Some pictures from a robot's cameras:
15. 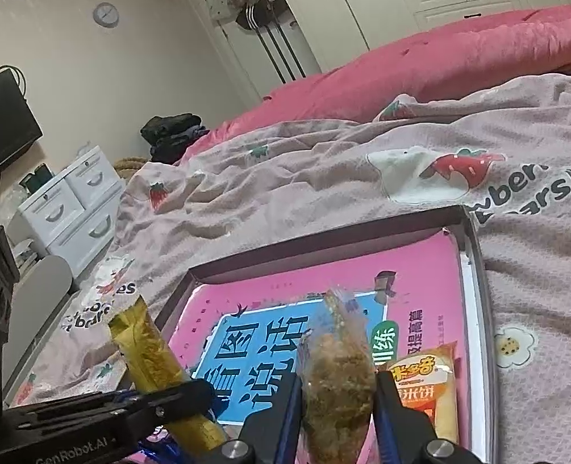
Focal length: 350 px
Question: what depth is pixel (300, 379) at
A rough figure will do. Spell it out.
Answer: Four inches

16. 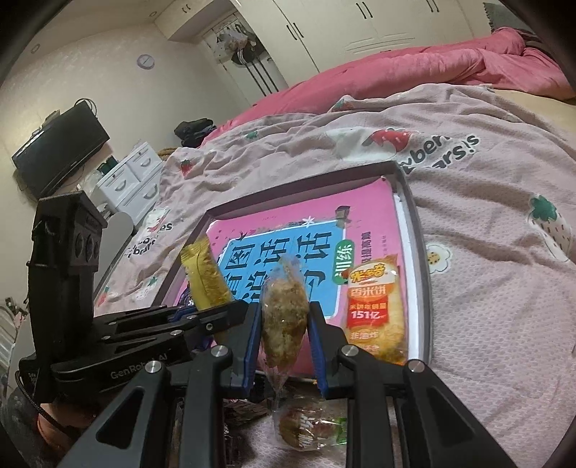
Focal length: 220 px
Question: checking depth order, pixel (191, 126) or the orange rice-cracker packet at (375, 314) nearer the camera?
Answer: The orange rice-cracker packet at (375, 314)

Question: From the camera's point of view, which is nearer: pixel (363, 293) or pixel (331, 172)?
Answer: Pixel (363, 293)

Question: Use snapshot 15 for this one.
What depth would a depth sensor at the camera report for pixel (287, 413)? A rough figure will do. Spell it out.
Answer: Four inches

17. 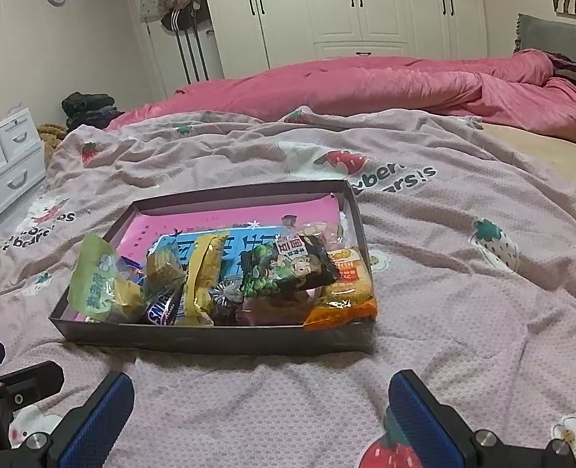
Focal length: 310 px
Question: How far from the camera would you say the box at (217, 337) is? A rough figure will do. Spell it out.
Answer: Eight inches

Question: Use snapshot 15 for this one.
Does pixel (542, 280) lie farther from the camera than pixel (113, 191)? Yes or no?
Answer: No

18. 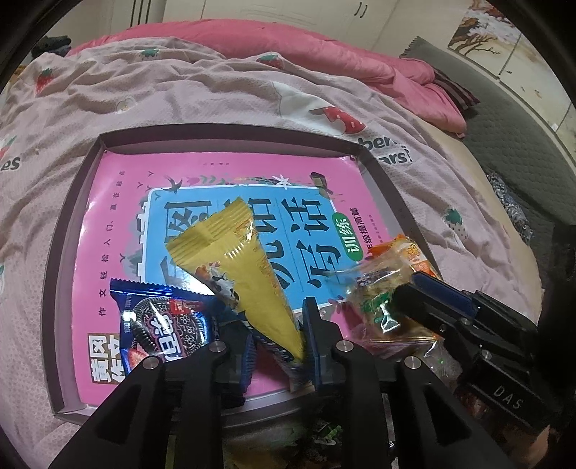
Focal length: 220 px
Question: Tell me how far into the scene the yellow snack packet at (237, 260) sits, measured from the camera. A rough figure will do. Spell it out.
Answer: Three inches

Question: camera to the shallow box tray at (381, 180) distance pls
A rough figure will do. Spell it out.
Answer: Nine inches

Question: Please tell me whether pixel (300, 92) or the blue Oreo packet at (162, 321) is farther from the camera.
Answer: Pixel (300, 92)

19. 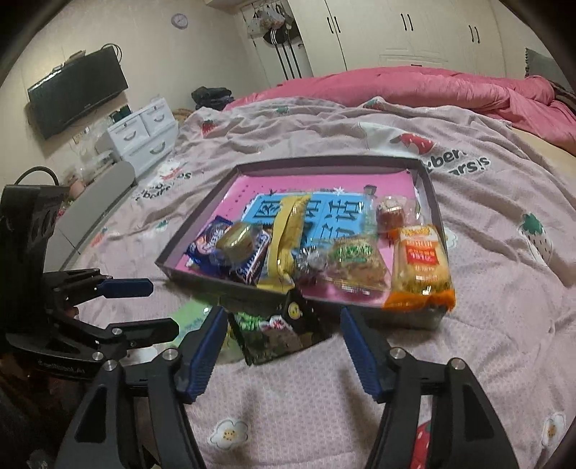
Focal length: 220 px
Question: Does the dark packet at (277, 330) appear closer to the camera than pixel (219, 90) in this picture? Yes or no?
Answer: Yes

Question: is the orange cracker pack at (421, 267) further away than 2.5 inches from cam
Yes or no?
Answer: Yes

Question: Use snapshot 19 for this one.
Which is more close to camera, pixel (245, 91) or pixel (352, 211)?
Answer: Pixel (352, 211)

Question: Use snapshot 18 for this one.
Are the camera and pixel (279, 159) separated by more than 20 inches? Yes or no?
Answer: No

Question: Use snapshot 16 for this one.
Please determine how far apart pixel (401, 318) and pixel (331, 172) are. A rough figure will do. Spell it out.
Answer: Eight inches

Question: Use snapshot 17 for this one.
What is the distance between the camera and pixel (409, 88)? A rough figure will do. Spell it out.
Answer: Twenty-nine inches

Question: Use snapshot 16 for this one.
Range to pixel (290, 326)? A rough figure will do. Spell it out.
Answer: Four inches

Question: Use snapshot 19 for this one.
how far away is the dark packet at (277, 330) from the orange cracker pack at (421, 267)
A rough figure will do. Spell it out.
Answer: Four inches

